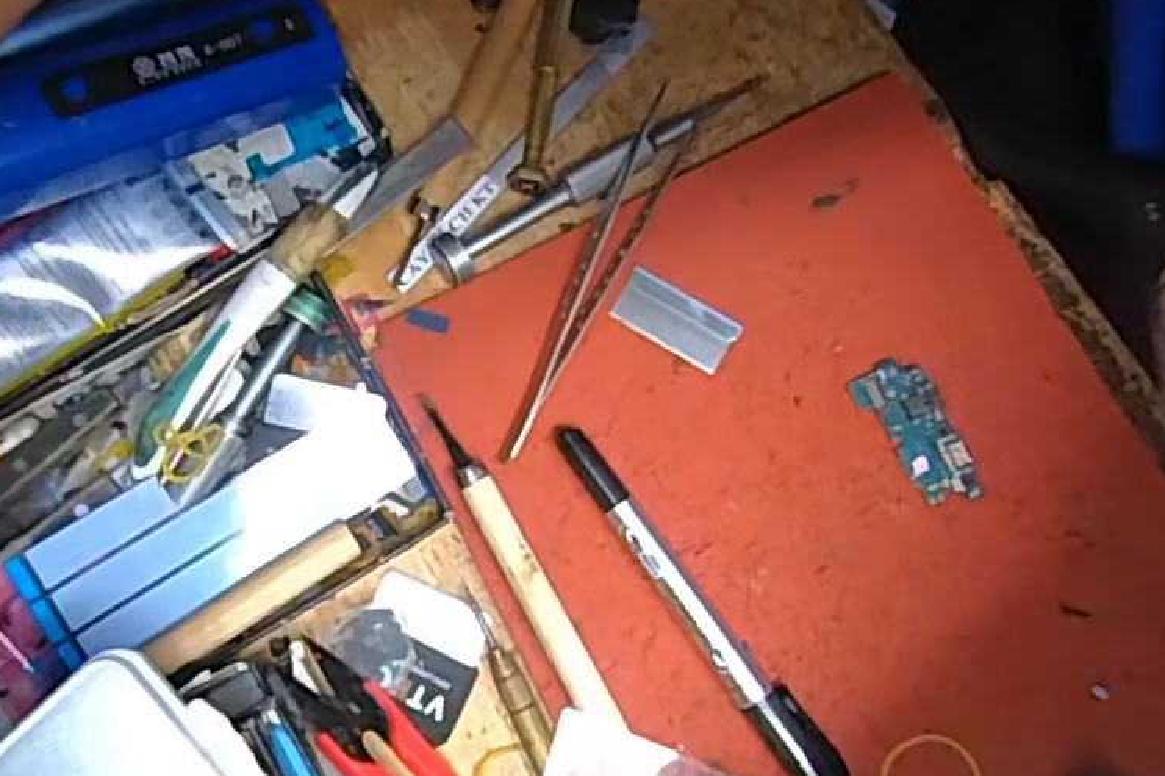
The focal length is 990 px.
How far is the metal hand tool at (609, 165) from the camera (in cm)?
32.4
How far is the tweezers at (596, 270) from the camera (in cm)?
31.4
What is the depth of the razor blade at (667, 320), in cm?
31.3
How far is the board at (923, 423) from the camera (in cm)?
30.4
